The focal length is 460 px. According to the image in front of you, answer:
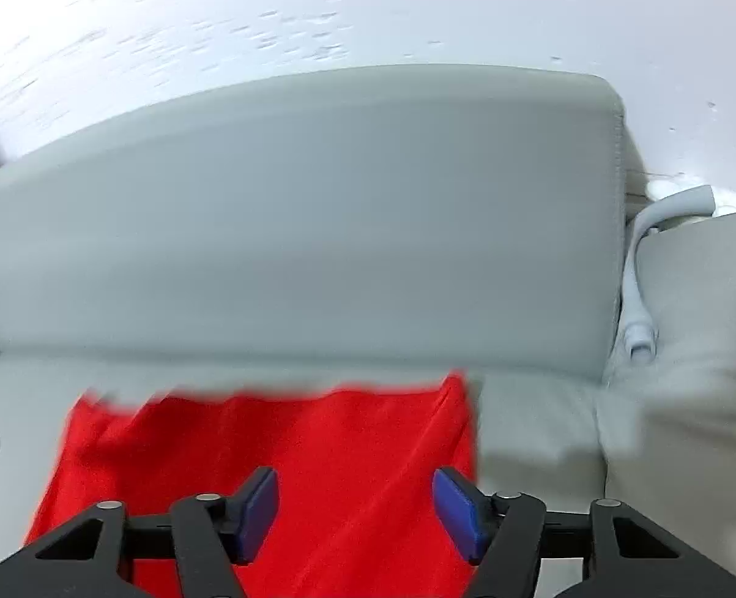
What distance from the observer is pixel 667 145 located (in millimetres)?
445

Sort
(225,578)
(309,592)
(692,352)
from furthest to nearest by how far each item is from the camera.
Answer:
1. (692,352)
2. (309,592)
3. (225,578)

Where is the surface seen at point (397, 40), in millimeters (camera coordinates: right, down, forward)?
(34, -290, 448)

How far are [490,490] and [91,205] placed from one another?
521mm

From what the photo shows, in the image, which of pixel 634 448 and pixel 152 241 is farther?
pixel 152 241

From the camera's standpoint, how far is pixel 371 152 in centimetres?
39.4

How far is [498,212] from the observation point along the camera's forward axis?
0.38 metres

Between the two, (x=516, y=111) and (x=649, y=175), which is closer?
(x=516, y=111)

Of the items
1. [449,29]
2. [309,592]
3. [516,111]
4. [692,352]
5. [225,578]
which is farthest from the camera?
[449,29]

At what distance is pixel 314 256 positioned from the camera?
16.83 inches

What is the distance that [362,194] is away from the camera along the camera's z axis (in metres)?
0.41

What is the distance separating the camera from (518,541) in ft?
0.23

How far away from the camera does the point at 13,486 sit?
1.092ft

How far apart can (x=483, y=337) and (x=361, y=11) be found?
374 millimetres

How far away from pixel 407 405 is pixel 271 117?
0.959 feet

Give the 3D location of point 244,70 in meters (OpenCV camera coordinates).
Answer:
(-0.145, -0.283, 0.489)

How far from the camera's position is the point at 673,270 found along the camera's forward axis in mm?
361

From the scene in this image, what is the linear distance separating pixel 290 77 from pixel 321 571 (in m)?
0.44

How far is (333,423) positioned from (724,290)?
364mm

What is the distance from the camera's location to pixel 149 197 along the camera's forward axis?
44.9 centimetres

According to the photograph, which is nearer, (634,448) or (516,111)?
(634,448)

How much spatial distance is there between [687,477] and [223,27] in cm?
62.9

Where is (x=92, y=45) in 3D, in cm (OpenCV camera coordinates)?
(-36.6, -36.4, 46.8)
